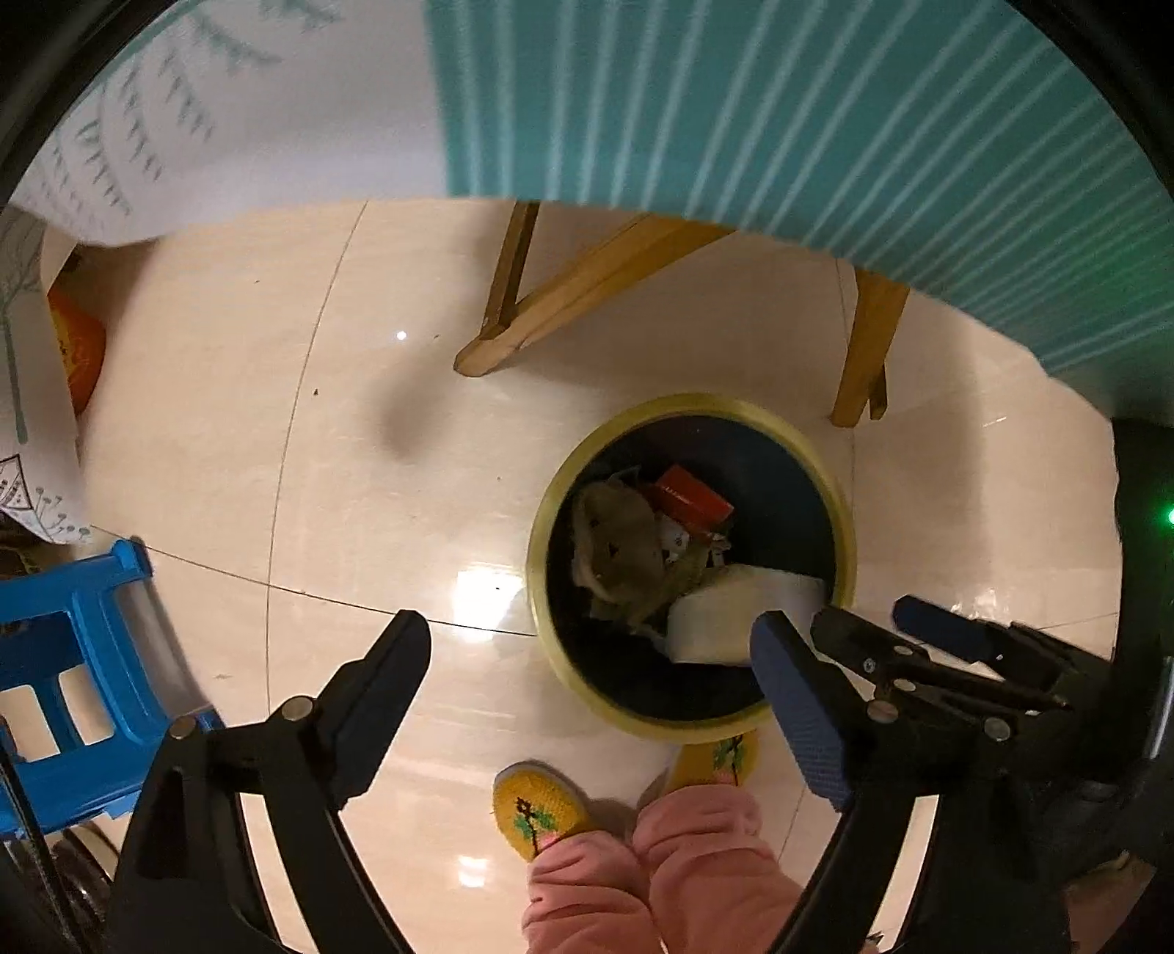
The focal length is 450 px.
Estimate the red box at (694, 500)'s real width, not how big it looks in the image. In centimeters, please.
roughly 4.4 centimeters
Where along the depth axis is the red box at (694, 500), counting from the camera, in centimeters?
It's 40.7 centimeters away.
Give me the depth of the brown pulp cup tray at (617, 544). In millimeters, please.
Looks like 384 millimeters.
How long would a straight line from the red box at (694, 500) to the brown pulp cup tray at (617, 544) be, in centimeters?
I'd say 8.5 centimeters.
